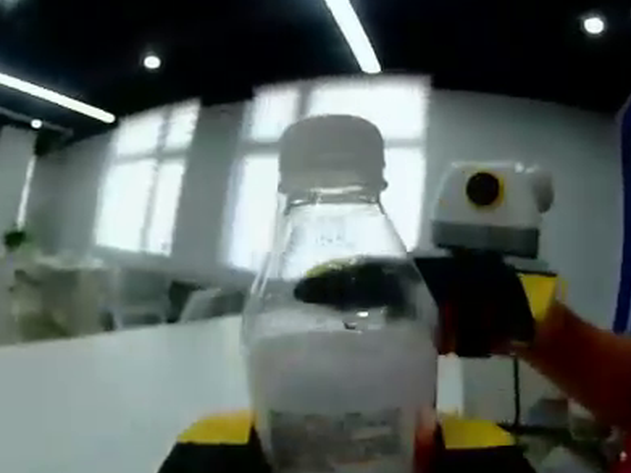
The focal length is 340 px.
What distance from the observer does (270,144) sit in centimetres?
302.1

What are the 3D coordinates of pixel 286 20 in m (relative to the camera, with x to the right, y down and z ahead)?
(-0.273, -1.811, 2.450)

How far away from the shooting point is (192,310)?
147.2 centimetres

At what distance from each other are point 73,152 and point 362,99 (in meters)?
4.611

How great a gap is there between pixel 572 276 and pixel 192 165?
11.643 feet

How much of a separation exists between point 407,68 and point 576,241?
1.972 metres

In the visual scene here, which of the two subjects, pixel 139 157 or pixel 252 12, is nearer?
pixel 252 12

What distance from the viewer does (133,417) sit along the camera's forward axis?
0.547 meters

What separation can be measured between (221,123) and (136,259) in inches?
68.66

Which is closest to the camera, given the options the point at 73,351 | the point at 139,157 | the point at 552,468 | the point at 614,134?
the point at 552,468

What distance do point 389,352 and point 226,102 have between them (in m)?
3.632

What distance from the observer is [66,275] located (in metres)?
2.591

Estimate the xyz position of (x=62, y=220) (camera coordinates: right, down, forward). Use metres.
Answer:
(-3.923, -0.353, 4.237)

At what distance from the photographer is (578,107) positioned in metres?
2.061

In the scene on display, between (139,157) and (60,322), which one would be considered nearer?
(60,322)

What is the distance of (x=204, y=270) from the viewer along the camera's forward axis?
3105mm

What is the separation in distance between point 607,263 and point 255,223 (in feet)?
9.579

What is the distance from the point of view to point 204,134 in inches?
131.08

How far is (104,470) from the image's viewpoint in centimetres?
35.6

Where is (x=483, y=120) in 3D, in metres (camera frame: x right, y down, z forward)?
(1.297, -0.949, 2.370)

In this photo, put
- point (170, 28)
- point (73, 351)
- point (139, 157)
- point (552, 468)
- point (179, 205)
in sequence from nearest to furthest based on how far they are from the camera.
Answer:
point (552, 468) < point (73, 351) < point (170, 28) < point (179, 205) < point (139, 157)

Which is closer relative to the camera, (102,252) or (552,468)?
(552,468)

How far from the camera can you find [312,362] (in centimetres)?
7.2
